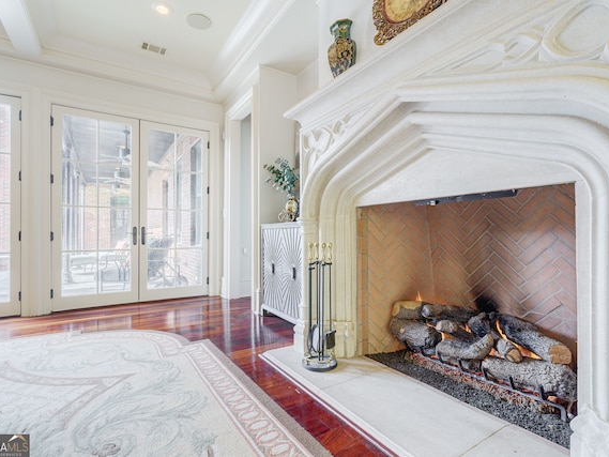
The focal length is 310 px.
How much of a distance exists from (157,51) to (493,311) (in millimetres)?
4119

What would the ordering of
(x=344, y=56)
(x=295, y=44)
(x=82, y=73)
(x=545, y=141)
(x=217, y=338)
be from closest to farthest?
1. (x=545, y=141)
2. (x=344, y=56)
3. (x=217, y=338)
4. (x=295, y=44)
5. (x=82, y=73)

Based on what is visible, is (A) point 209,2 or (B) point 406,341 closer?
(B) point 406,341

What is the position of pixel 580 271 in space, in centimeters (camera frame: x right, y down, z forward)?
(95, 15, 108)

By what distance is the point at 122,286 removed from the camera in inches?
151

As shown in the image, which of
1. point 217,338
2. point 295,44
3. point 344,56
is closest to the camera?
point 344,56

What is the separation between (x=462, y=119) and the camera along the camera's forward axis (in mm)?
1336

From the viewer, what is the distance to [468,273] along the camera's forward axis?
2.04 metres

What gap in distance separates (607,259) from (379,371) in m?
1.29

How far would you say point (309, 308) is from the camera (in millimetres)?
2152

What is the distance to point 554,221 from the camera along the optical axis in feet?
5.20

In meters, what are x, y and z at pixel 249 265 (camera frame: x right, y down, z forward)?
(-0.75, 0.51, 4.27)

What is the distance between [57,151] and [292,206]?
273cm

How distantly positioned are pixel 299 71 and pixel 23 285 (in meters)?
3.79

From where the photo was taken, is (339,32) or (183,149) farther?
(183,149)

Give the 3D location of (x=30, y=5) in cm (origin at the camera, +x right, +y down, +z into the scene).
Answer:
(-237, -192, 270)

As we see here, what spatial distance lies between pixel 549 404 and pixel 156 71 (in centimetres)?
462

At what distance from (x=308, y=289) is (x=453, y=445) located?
117 centimetres

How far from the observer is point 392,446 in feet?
4.07

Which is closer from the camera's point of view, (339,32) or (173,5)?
(339,32)

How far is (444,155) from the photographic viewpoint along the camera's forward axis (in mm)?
1556

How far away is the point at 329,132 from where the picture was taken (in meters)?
2.06

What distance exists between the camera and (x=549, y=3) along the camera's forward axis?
1049mm
